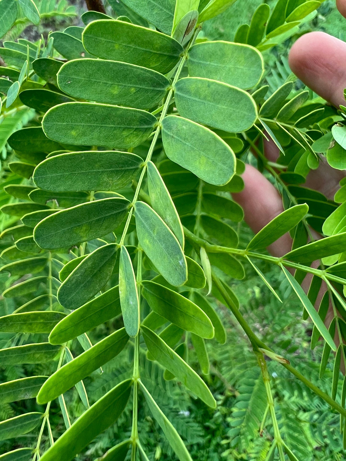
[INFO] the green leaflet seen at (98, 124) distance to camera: 12.1 centimetres
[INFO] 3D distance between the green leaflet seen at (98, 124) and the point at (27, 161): 6.0 centimetres
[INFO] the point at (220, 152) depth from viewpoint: 10.5 centimetres
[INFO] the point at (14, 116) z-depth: 17.5 centimetres
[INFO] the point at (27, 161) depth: 16.7 centimetres
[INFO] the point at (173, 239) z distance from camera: 10.7 centimetres
